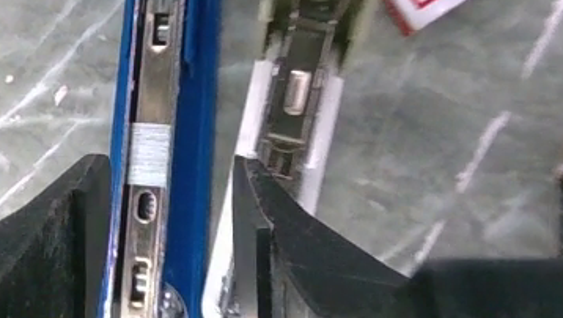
Query: depth from camera for the spot at (161,21)
In inches, please. Answer in JSON.
Result: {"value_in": 8.2}
Query: What's the range from the camera to the spot at (216,128) (inches)? Answer in JSON.
Result: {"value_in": 9.4}
Query: The spot at (453,159) from the spot at (11,76), distance (inches)? Answer in JSON.
Result: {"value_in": 6.2}
